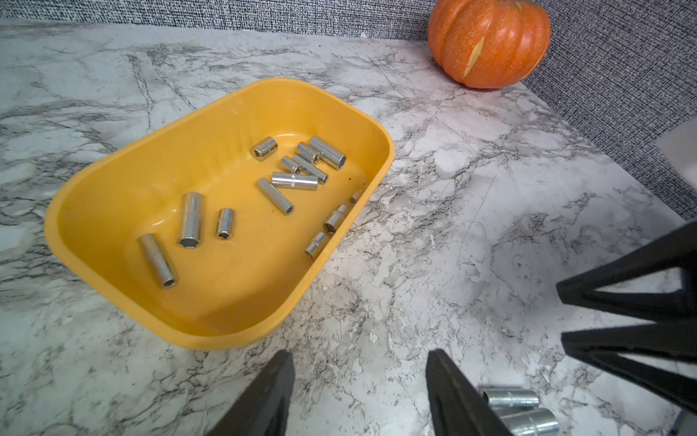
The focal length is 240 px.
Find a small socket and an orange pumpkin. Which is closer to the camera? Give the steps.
Small socket: at (265, 149), depth ≈ 26.3 cm
Orange pumpkin: at (487, 37), depth ≈ 39.5 cm
Depths: 26.3 < 39.5
Closer to the camera: small socket
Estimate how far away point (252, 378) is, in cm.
7.9
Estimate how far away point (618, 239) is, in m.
0.34
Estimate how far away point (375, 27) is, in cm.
52.0
